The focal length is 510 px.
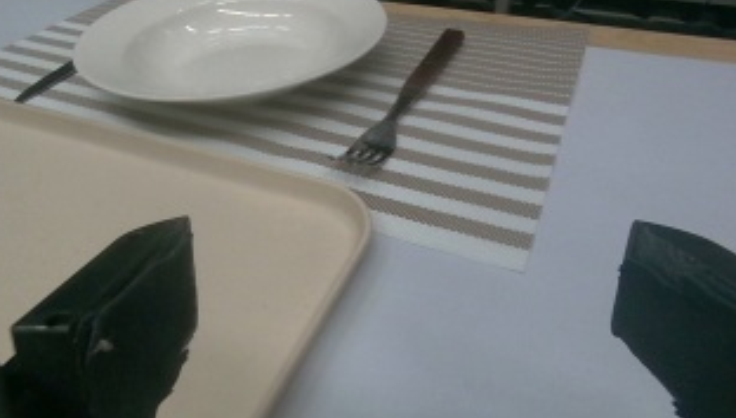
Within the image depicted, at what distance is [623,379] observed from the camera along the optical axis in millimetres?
186

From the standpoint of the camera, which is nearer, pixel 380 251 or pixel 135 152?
pixel 380 251

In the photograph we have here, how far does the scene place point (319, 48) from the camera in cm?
37.5

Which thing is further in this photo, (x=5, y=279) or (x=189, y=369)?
(x=5, y=279)

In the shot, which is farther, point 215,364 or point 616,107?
point 616,107

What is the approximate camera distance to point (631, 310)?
0.297 feet

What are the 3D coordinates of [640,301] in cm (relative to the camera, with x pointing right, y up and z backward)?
(4.6, -1.6, -8.8)

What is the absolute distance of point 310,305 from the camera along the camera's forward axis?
0.693ft

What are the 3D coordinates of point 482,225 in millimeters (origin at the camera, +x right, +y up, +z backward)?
(55, -8, -248)

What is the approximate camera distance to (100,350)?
0.06 m

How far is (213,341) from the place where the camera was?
199 mm

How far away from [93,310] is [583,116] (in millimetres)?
315

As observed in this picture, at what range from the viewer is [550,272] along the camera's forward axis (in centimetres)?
22.5

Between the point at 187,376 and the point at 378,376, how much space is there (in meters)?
0.07

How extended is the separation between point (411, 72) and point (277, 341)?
0.780 feet

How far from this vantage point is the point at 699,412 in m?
0.08

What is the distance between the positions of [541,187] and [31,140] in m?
0.30
